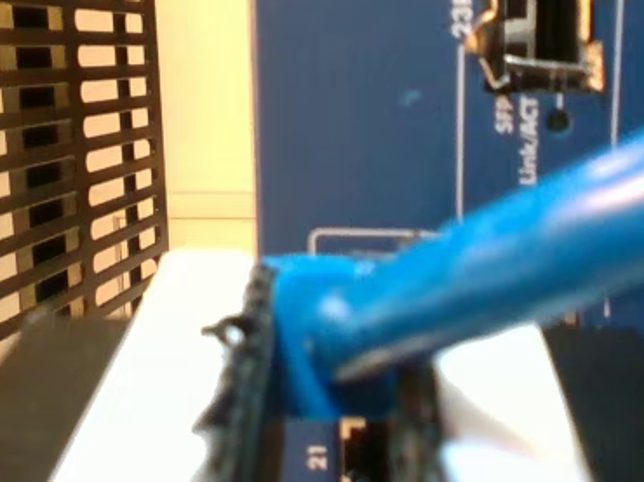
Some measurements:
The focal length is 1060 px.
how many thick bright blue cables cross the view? just one
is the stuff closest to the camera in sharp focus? no, the nearest things are quite blurry.
Please compute the straight-line distance between the spot at pixel (542, 66) and the blue switch @ (389, 77). 1.6cm
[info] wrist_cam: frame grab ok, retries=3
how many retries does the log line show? 3 retries
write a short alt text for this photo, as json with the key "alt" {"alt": "close-up of a blurry blue cable in front of a dark blue panel with white markings, with a dark slatted grid at the left"}
Guess how far the blue switch @ (389, 77) is from the lens. 11.0cm
